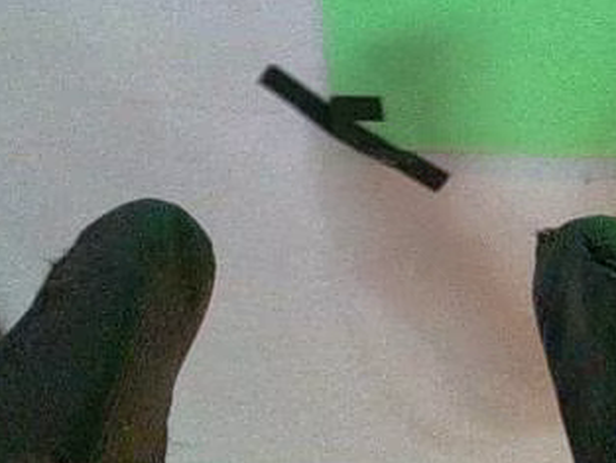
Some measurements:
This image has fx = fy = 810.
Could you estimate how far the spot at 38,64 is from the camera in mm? 477 mm
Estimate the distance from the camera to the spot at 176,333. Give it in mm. 87 mm
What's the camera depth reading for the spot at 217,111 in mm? 474 mm
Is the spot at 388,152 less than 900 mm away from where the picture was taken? yes
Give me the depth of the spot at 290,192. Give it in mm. 505 mm
